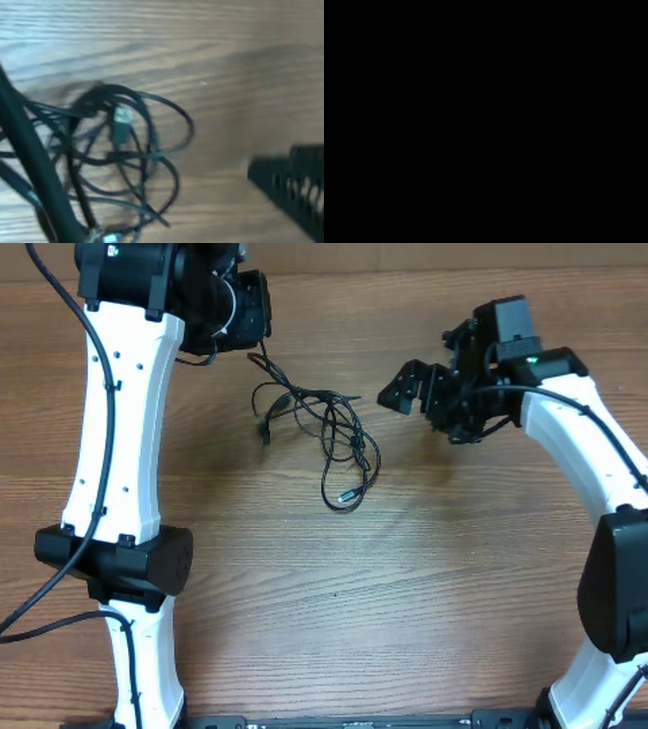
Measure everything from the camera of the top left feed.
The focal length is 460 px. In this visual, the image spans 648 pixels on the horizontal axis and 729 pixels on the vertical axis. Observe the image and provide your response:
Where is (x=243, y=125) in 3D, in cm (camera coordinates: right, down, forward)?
(7.5, 0.4, 46.1)

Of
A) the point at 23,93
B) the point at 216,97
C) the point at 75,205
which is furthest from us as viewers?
the point at 216,97

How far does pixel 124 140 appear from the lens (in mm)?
402

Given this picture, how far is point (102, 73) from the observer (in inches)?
15.30

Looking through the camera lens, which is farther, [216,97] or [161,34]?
[216,97]

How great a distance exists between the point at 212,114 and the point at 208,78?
1.31 inches

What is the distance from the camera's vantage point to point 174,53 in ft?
1.371

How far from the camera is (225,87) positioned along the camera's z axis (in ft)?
1.464

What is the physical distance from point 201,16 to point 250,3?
55 mm

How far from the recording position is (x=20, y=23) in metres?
0.352

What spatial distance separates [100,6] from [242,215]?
0.244 m

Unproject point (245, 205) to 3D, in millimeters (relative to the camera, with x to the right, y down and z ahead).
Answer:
(78, 81, 471)

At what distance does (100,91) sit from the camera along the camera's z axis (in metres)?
0.388

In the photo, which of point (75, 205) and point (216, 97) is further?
point (216, 97)

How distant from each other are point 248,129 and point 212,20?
0.111 meters

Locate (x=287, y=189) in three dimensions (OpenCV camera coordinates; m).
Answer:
(0.068, 0.038, 0.273)

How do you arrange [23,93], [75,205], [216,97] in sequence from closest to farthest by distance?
[23,93], [75,205], [216,97]

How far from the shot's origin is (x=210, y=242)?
1.501 ft

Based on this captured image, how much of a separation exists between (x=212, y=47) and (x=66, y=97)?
0.146 meters

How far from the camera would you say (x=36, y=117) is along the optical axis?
1.196ft

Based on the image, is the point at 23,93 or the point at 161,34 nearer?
the point at 23,93

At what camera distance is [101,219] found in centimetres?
40.2

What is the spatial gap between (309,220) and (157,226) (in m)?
0.189
